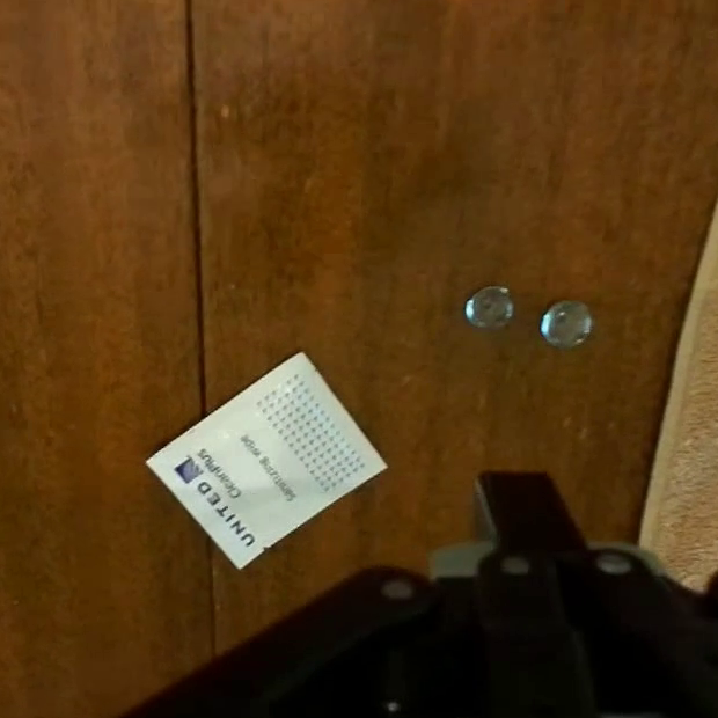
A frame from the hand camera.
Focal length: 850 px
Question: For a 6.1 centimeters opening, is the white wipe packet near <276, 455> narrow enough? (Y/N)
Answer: N.

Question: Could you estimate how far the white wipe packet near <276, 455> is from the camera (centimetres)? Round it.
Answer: 36

